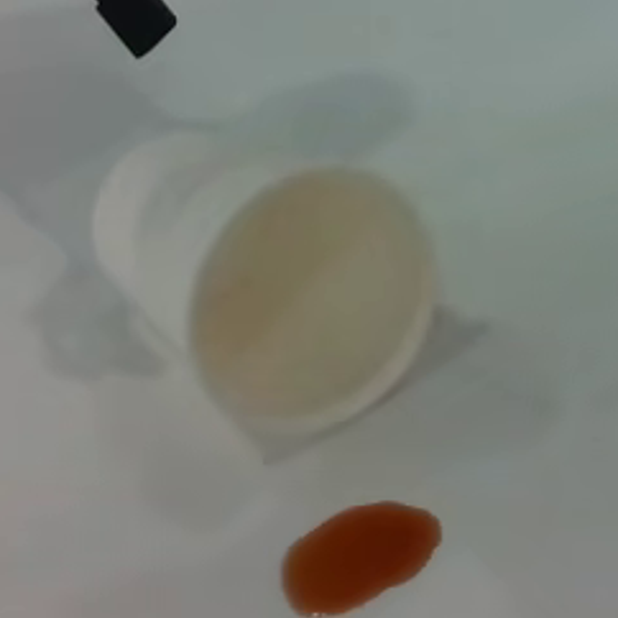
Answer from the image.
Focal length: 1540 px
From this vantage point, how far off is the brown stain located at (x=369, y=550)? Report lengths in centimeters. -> About 37.4 cm.
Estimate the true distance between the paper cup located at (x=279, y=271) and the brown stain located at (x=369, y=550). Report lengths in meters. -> About 0.077 m.
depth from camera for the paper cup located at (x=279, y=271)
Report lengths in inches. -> About 15.8 in.
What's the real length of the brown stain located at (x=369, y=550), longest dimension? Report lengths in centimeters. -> About 3.9 cm.
